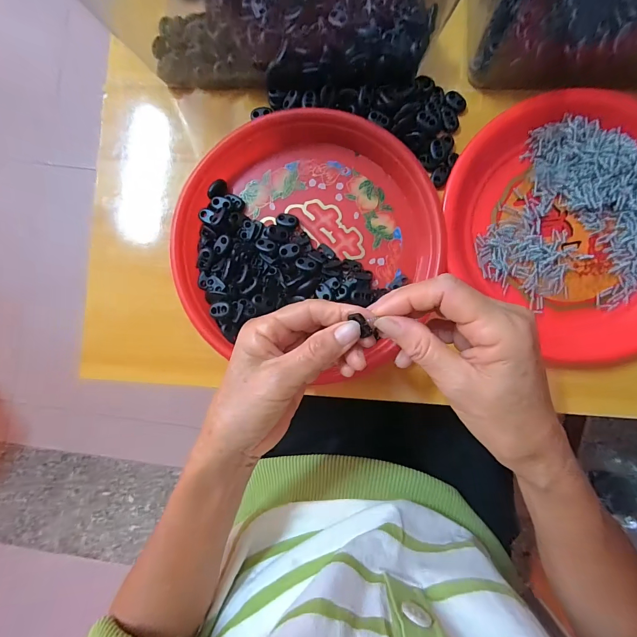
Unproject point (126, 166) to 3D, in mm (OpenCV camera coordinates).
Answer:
(-205, -162, 368)

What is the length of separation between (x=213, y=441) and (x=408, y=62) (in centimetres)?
33.8

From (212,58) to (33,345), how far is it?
948 mm

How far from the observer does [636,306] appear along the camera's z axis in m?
0.310

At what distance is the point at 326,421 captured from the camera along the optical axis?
0.453 m

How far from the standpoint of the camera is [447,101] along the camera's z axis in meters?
0.325

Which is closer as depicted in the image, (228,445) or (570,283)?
(228,445)

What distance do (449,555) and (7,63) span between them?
7.738 ft

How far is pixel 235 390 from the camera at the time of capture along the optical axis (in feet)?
0.702

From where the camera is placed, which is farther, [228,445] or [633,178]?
[633,178]

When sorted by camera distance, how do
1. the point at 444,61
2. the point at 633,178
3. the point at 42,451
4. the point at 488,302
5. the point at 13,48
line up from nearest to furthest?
the point at 488,302 → the point at 633,178 → the point at 444,61 → the point at 42,451 → the point at 13,48

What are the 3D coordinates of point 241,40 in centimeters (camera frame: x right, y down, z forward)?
(-6.8, -24.6, 30.6)

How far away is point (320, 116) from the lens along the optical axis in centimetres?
32.0

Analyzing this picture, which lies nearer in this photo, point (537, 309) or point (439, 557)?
point (439, 557)

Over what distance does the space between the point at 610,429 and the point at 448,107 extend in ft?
2.558

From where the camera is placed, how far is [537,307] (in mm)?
317

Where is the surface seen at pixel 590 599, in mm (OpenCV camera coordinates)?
(187, 194, 238)

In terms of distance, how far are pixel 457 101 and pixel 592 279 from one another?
0.208 metres

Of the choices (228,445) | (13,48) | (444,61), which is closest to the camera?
(228,445)

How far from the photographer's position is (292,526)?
311mm

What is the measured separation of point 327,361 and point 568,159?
0.288m

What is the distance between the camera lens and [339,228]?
12.94 inches

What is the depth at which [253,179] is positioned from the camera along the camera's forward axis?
33.9 cm
